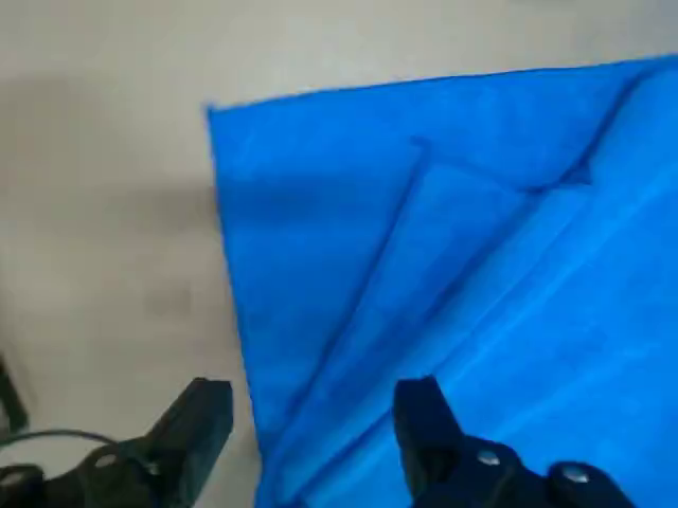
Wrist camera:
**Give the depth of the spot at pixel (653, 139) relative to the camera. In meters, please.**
0.259

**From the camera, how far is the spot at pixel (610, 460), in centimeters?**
33.3

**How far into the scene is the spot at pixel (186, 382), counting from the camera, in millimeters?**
294

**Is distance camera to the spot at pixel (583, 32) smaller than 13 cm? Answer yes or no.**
no

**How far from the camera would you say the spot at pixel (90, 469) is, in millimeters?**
88

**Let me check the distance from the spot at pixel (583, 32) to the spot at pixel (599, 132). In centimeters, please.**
6.1

